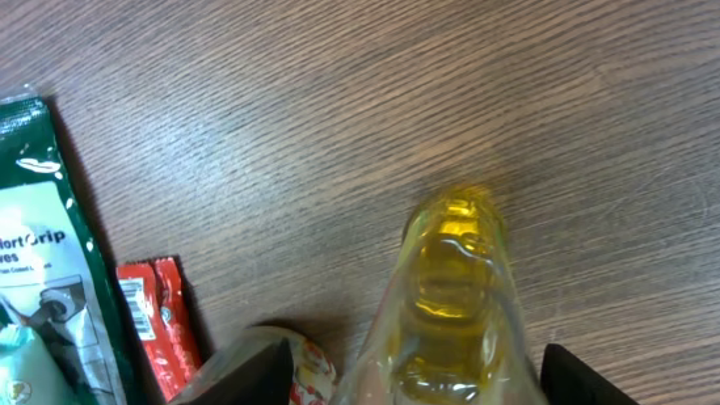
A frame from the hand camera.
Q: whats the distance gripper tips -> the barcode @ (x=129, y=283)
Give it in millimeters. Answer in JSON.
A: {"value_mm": 188}
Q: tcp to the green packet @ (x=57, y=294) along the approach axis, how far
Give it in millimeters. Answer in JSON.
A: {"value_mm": 102}
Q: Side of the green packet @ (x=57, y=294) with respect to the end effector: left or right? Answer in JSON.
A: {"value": "left"}
